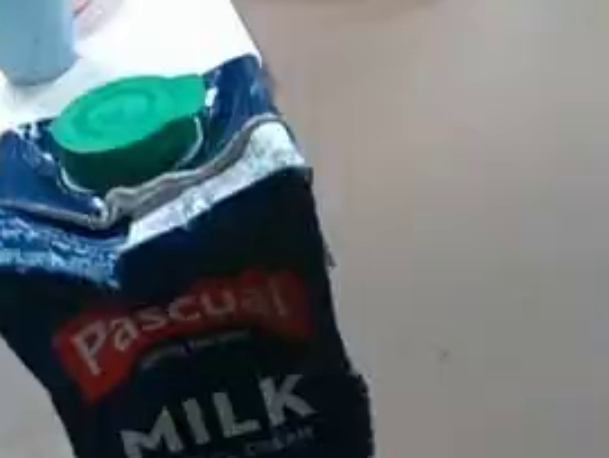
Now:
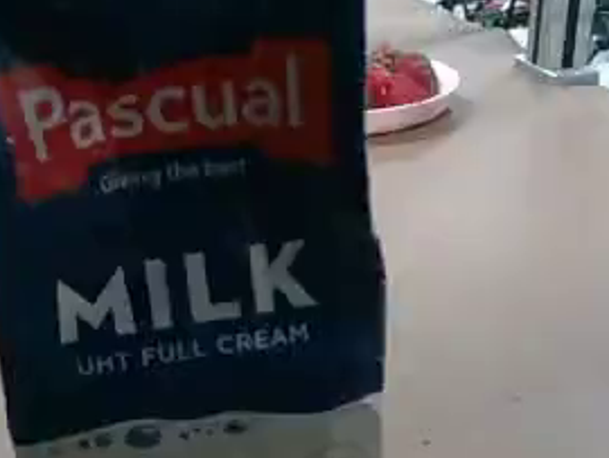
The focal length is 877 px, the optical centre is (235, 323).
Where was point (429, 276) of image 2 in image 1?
[448, 162]
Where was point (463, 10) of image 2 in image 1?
out of view
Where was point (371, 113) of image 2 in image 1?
out of view
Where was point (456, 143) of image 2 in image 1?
out of view
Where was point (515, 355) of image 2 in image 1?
[526, 252]
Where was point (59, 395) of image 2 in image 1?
out of view
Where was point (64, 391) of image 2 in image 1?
out of view
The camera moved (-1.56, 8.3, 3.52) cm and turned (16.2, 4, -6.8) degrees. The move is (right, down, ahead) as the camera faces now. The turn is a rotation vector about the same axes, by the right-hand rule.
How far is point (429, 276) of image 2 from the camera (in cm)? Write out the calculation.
Match in image 1: (448, 162)
Lens distortion: small
With the camera's turn undone = (448, 162) rotated by (-16.2, -4, 6.8) degrees = (385, 434)
Disparity in y = 434 - 276 = 158 px
Pixels from centre = 434 - 323 = 111 px
Depth = (focal length * move down - pixels from centre * move ahead) / disparity = (877 * 8.3 - 111 * 3.52) / 158 = (7279.1 - 390.72) / 158 = 6888.38 / 158 = 43.6 cm
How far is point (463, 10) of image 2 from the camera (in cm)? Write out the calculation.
Match in image 1: out of view, so can't triangulate
Estimated depth ≈ 101.1 cm
